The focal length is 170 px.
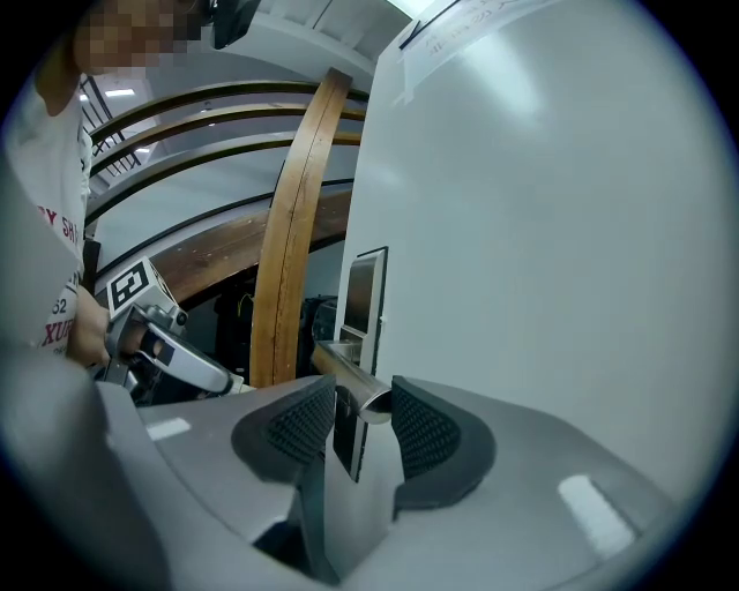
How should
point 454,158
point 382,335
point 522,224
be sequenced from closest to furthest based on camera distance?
1. point 522,224
2. point 454,158
3. point 382,335

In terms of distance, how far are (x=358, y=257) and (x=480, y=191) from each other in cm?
18.3

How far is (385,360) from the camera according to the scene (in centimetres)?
18.4

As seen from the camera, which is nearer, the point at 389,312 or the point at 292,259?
the point at 389,312

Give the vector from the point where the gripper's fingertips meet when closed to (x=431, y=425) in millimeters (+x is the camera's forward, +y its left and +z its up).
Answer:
(-44, -35, -3)

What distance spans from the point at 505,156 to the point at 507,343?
0.432 ft

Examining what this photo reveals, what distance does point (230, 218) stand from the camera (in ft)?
5.101

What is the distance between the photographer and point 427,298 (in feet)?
0.476

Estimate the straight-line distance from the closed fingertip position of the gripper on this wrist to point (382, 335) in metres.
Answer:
0.089

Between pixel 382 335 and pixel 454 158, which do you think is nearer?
pixel 454 158

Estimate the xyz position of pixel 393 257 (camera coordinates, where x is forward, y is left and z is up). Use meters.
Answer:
(0.191, -0.029, 0.042)

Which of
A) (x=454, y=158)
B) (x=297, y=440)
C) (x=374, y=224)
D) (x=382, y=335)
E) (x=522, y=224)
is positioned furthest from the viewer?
(x=374, y=224)

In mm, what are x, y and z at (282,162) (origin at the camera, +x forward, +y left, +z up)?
(1794, 1090, 1712)

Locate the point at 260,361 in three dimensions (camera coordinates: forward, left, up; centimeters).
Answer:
(49.5, 34.6, -21.6)

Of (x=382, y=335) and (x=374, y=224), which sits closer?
(x=382, y=335)

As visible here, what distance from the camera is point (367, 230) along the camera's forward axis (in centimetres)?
24.8

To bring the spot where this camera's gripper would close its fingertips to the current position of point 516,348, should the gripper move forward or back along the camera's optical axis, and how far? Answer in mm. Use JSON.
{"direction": "back", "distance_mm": 25}

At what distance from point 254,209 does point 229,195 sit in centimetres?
34.3

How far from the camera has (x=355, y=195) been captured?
0.304m

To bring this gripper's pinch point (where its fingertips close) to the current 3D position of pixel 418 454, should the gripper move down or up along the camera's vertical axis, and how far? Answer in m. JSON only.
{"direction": "down", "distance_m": 0.025}

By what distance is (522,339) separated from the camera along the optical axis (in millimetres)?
79

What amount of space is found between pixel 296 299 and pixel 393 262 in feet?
1.521

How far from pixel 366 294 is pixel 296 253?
1.456 feet

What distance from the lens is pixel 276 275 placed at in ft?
1.718

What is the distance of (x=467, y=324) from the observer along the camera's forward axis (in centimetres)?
11.2

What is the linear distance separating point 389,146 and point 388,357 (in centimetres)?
30.2

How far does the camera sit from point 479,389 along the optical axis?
9.5 cm
